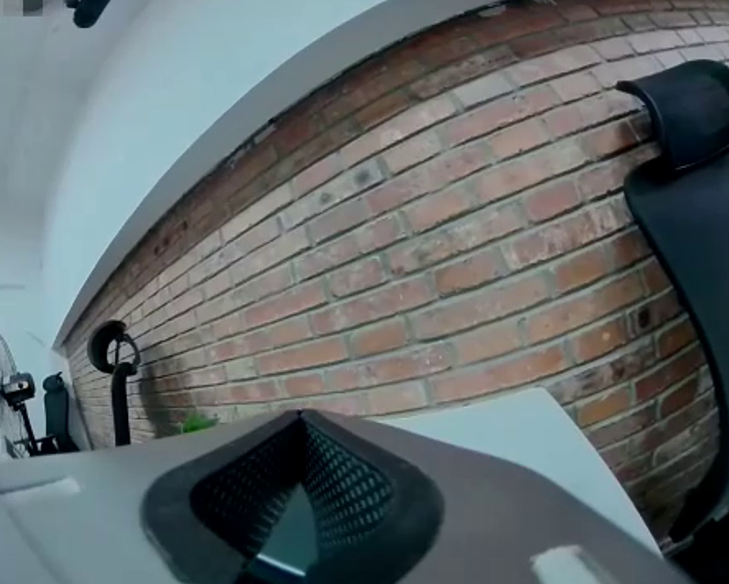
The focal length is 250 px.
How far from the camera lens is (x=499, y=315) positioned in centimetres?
39.2

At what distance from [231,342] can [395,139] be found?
1.916 feet

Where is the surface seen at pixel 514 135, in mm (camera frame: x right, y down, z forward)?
(268, -261, 372)

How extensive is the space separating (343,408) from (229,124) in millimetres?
638

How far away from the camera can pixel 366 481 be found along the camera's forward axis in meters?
0.07

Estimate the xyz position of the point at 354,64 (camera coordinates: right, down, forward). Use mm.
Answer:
(4, -496, 438)

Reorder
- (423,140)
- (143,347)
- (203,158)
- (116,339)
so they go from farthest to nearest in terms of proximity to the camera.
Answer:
(143,347)
(116,339)
(203,158)
(423,140)

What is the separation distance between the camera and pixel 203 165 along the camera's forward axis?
484 mm

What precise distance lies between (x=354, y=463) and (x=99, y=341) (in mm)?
837

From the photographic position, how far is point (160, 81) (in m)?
0.45

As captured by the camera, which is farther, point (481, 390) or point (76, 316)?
point (76, 316)

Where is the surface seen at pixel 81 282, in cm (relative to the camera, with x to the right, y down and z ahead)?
(-122.5, -4.4, 65.7)

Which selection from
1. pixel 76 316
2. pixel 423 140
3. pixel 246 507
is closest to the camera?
pixel 246 507

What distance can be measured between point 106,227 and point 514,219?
1.13 meters

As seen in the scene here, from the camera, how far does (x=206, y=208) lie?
0.57 meters

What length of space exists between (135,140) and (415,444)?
0.96 m

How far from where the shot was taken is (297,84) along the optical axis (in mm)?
397

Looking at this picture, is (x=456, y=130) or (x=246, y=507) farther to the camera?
(x=456, y=130)

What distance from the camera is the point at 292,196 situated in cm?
49.3

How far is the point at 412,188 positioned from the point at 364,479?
43.8 centimetres

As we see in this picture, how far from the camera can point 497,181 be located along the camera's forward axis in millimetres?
386

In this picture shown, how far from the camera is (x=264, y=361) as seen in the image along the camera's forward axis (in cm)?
52.4

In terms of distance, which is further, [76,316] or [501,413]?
[76,316]
